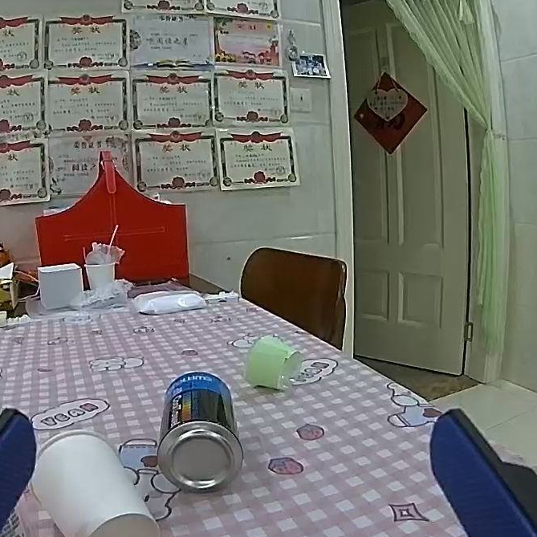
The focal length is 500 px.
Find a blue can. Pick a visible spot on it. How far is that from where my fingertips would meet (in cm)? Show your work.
Where the fingertips would meet: at (233, 411), depth ≈ 12.9 cm
Blue can: at (200, 450), depth ≈ 35.4 cm
Forward = object depth - fingertip depth = 35.4 - 12.9 = 22.5 cm
Right of the fingertips ≈ -2.3 cm
Down from the fingertips ≈ 9.5 cm
Total distance = sqrt(forward^2 + right^2 + down^2) = sqrt(22.5^2 + (-2.3)^2 + 9.5^2) = 24.5 cm
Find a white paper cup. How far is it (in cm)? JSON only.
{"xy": [83, 486], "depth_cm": 28.2}
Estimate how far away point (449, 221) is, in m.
2.254
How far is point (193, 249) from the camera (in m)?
1.597
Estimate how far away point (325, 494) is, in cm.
35.3
